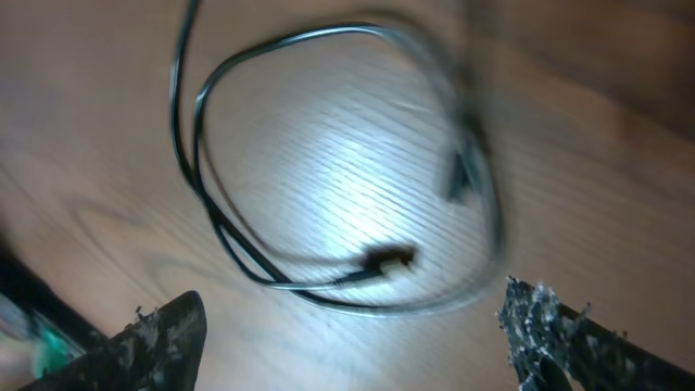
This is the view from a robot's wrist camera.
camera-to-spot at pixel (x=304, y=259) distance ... 21.8 cm.
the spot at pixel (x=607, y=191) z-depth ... 13.6 cm.
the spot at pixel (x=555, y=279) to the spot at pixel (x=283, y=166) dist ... 14.5 cm.
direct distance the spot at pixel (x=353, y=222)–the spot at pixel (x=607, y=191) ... 11.4 cm.
